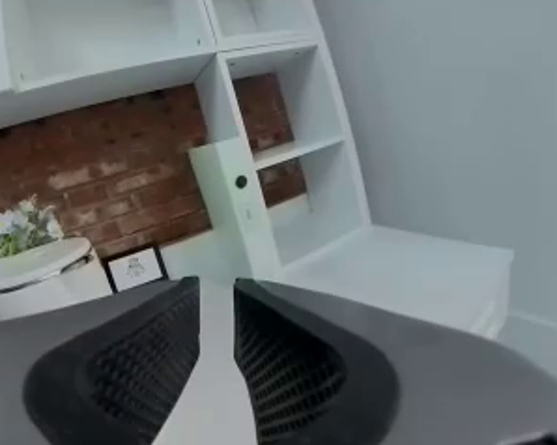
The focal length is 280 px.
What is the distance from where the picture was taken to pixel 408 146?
39.14 inches

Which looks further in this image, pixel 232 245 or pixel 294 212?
pixel 294 212

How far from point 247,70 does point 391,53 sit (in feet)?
1.758

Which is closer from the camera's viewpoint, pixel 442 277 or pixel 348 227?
pixel 442 277

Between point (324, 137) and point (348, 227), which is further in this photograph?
point (348, 227)

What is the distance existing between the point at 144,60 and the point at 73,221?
0.526m

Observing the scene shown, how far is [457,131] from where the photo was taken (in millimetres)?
827

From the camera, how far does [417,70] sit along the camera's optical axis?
81.9 centimetres

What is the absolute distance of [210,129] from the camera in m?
0.719

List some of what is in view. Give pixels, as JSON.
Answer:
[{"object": "kettle", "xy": [36, 277]}]

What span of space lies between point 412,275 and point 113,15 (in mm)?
965

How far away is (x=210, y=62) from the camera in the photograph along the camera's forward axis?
21.67 inches

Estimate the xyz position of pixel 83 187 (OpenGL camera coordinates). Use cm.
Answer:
(-54.8, 7.3, -67.7)

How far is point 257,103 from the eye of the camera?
905 mm

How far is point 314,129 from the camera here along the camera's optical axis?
31.25 inches

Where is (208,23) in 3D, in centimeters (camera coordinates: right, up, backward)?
(-13.5, 41.5, -48.0)

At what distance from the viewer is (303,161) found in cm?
90.6

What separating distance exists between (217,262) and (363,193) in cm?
46.1
